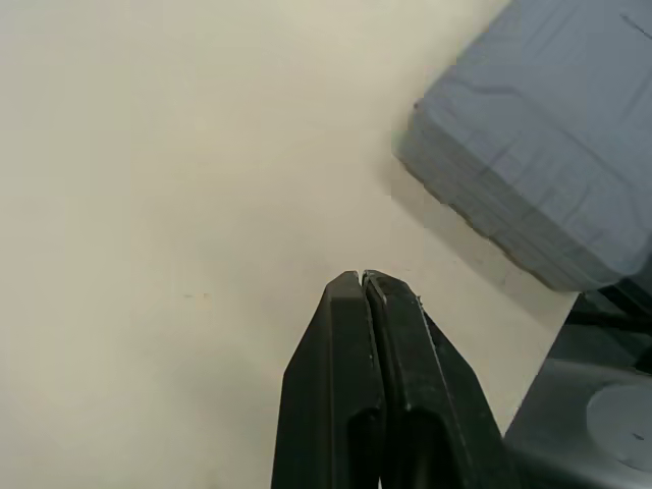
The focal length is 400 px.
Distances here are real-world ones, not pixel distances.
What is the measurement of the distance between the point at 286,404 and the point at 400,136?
0.538ft

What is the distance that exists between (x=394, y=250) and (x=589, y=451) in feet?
0.699

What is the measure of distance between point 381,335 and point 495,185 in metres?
0.124

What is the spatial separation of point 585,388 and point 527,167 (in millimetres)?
217

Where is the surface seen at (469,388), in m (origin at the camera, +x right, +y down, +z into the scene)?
(0.022, 0.023, 0.062)

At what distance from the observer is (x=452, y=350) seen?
6.8 cm

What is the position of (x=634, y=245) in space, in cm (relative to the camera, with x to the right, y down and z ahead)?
(12.5, 0.1, 16.3)

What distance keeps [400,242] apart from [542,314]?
0.259 feet

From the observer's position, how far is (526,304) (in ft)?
0.630

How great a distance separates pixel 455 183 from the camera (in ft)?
0.590

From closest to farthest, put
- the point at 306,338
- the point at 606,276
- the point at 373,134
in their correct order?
the point at 306,338, the point at 606,276, the point at 373,134

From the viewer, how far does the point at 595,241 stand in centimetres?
16.1

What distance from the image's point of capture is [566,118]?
17.9 cm

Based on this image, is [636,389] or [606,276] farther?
[636,389]

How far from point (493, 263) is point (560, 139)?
62 millimetres

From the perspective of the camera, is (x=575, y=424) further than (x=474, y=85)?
Yes

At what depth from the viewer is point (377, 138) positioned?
0.196 m

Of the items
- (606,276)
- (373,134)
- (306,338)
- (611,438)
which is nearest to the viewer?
(306,338)

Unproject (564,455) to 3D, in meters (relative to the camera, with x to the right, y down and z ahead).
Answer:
(0.161, 0.145, 0.271)

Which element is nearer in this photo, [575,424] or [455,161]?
[455,161]

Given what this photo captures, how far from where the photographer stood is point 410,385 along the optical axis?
0.189 feet

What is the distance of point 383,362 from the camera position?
63 millimetres

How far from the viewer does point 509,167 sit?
16.4cm
